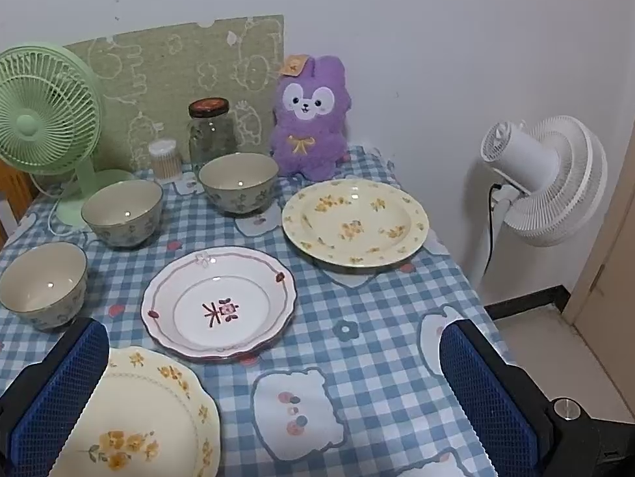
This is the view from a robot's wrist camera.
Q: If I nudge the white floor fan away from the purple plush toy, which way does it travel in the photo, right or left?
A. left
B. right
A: B
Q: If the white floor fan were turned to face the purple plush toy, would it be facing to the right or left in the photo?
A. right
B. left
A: B
